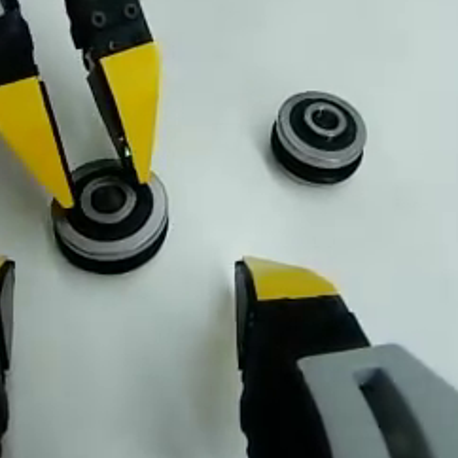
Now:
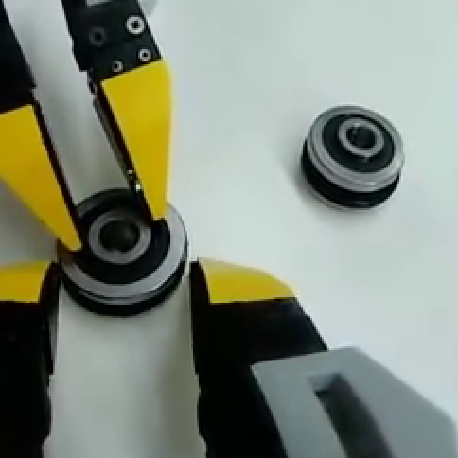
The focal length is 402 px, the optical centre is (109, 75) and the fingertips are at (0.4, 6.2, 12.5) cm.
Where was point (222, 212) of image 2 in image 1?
[198, 182]
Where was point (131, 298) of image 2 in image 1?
[116, 254]
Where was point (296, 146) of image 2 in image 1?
[266, 125]
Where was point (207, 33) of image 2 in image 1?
[192, 19]
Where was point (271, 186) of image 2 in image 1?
[243, 159]
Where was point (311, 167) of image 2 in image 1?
[279, 144]
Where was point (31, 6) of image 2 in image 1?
out of view
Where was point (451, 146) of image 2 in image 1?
[414, 132]
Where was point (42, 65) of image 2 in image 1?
[42, 43]
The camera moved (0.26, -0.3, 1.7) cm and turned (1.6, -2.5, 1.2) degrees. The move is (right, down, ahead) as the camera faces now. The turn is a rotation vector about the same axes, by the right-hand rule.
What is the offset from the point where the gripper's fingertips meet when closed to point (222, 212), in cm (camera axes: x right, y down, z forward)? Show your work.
In image 1: (198, 182)
Lens distortion: too large to triangulate
Depth by eye ≈ 13.7 cm
Right of the camera ≈ 4.1 cm
Down from the camera ≈ 5.0 cm
From the fingertips = (right, down, depth) − fingertips = (4.1, 5.0, 13.7) − (0.4, 6.2, 12.5) = (3.7, -1.2, 1.2) cm
If I closed now, would that point be between the fingertips? maybe
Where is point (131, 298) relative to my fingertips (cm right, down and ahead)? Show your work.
In image 1: (116, 254)
Lens distortion: too large to triangulate
Depth by eye ≈ 10.4 cm
Right of the camera ≈ 0.6 cm
Down from the camera ≈ 6.5 cm
From the fingertips = (right, down, depth) − fingertips = (0.6, 6.5, 10.4) − (0.4, 6.2, 12.5) = (0.2, 0.3, -2.1) cm
If I closed now, would that point be between the fingertips? yes
